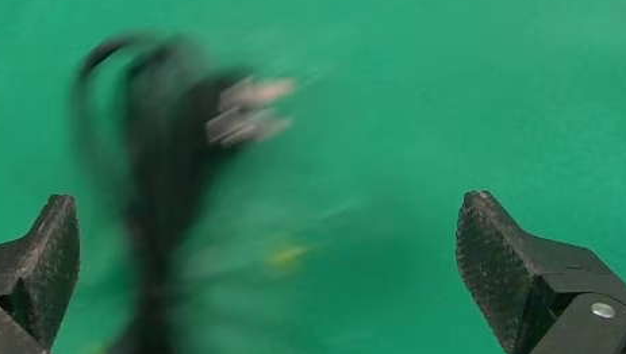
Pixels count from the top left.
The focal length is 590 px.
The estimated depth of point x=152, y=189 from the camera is 0.25 meters.
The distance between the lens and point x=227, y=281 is 0.24 meters.
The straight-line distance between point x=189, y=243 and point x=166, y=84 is 0.07 meters.
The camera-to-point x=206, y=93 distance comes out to 0.25 meters.
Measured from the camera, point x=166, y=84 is 0.25 meters away.
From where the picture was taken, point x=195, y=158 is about 0.25 meters away.
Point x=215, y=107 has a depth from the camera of 0.25 meters.
